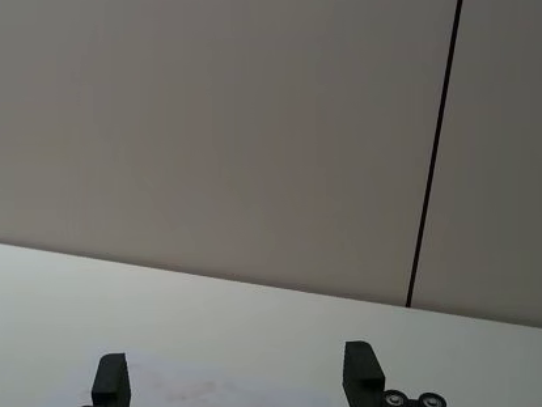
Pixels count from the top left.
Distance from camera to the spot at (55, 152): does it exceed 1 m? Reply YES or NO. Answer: NO
